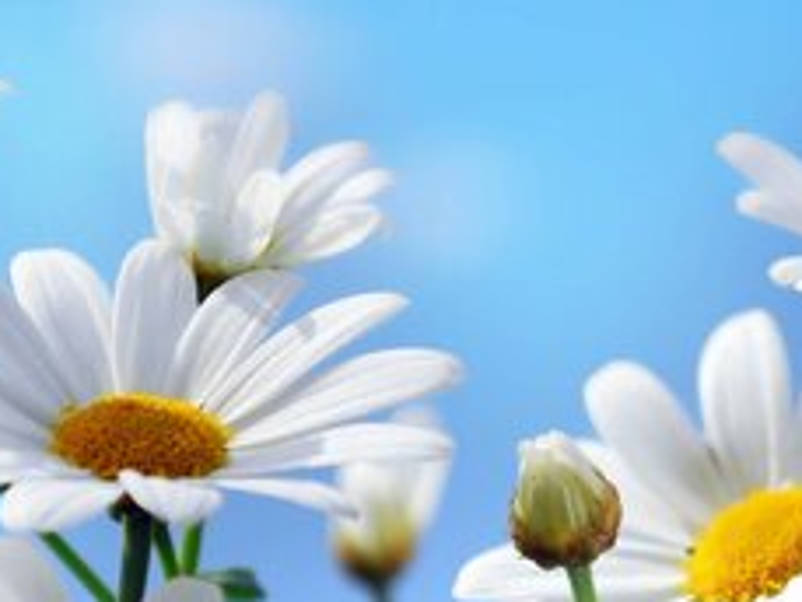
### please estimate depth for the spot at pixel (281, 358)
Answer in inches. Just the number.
14.3

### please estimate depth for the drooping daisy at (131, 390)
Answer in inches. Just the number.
14.2

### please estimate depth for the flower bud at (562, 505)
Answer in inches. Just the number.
14.2

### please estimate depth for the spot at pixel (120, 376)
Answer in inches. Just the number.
14.2

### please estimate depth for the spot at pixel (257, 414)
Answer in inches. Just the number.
14.3

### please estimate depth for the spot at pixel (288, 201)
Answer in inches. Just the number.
15.4

